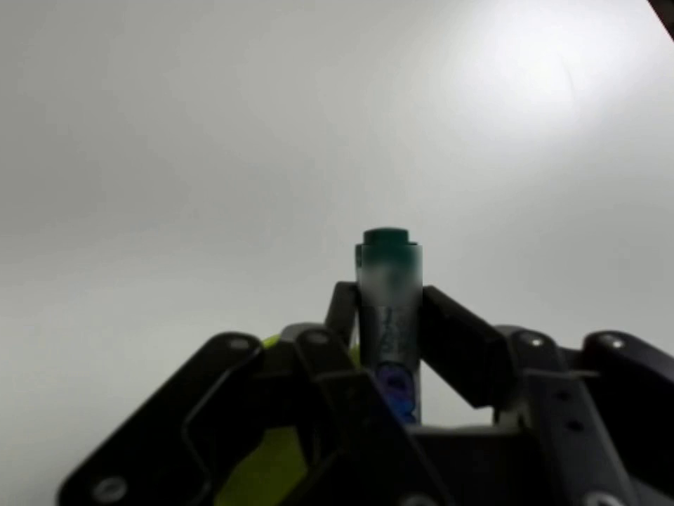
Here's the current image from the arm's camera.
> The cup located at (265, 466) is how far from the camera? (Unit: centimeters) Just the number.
11.5
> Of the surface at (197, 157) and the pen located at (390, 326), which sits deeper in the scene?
surface at (197, 157)
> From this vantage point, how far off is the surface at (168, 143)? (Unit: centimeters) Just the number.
29.8
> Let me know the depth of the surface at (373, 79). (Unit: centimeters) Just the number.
40.1
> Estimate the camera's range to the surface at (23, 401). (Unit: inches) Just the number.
8.6
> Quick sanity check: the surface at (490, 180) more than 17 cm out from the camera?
Yes.
